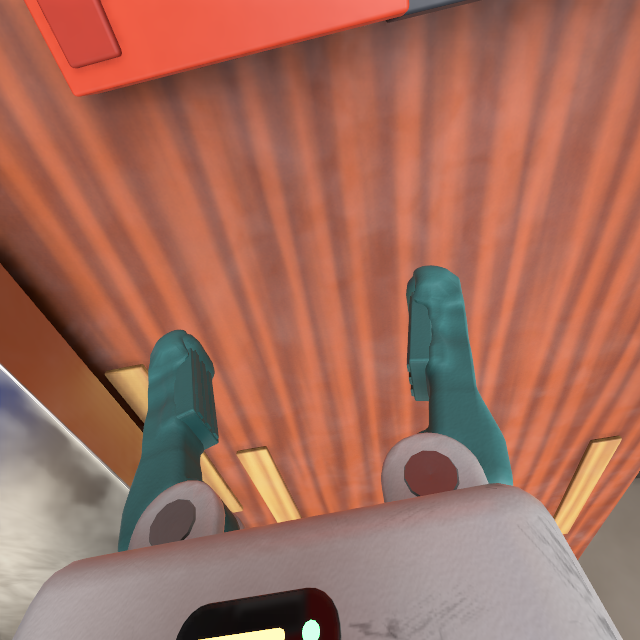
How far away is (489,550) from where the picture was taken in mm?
38

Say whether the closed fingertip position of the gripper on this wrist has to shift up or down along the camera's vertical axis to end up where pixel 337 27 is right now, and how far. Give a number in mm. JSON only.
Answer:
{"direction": "up", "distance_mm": 121}

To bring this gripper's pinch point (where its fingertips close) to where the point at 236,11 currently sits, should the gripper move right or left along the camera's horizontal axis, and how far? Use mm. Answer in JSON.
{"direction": "left", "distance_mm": 28}

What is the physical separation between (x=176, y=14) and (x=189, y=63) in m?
0.02

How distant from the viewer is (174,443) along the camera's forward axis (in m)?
0.09

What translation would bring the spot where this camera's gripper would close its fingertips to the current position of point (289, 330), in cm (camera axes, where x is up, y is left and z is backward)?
(-0.8, 2.0, -17.2)

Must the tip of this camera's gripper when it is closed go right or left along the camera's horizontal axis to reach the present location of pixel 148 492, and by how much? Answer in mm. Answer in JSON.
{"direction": "left", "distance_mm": 32}

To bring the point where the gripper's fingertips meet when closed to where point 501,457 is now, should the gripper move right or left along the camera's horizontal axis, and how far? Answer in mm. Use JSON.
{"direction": "right", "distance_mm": 39}

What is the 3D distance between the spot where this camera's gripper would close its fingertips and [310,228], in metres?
0.14

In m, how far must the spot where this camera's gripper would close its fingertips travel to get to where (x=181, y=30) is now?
0.14

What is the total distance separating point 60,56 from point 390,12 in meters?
0.15

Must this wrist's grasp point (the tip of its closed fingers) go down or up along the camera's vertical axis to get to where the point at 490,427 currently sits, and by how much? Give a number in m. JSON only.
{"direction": "down", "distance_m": 0.020}

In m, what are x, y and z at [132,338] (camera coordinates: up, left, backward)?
(-0.016, 0.158, -0.290)

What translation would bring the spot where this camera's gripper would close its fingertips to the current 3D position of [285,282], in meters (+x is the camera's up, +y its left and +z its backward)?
(0.030, 0.021, -0.144)

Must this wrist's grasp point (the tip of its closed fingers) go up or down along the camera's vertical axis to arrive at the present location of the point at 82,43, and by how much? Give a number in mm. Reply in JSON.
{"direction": "up", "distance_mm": 123}

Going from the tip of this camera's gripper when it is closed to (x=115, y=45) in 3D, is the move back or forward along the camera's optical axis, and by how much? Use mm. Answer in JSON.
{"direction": "forward", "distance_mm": 28}

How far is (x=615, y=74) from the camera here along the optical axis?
19.9 cm

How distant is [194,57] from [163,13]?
18mm

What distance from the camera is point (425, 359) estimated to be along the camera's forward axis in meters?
0.08

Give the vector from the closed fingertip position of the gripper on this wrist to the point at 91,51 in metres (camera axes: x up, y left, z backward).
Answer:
(0.120, 0.096, -0.029)
